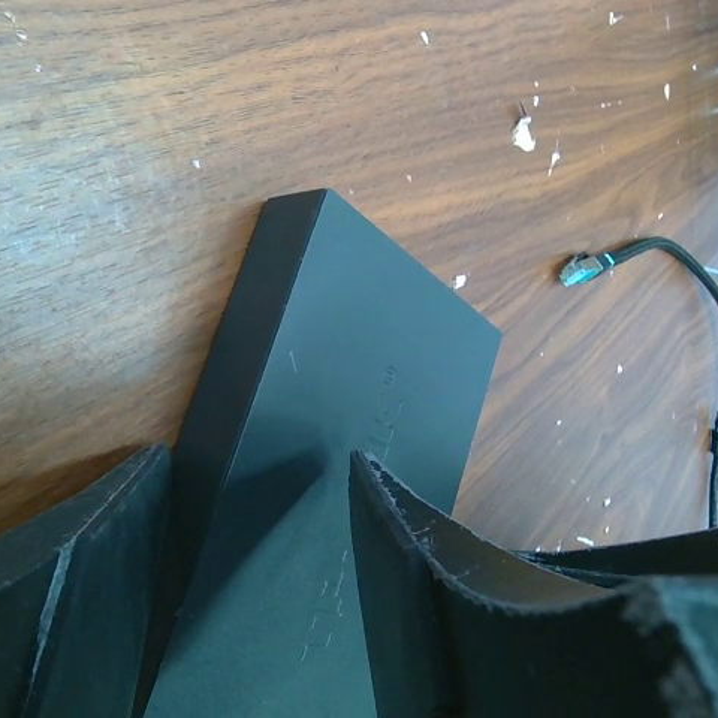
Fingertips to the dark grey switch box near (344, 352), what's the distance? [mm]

approx. 36 millimeters

